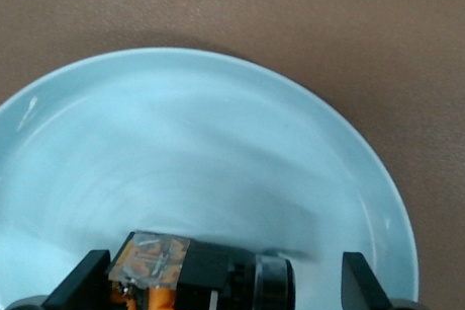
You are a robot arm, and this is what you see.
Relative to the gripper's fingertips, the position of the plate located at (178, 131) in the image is higher.
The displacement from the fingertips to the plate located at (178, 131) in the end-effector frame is 18 millimeters to the left, 61 millimeters up and 7 millimeters back.
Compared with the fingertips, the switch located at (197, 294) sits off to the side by 8 millimeters to the left.
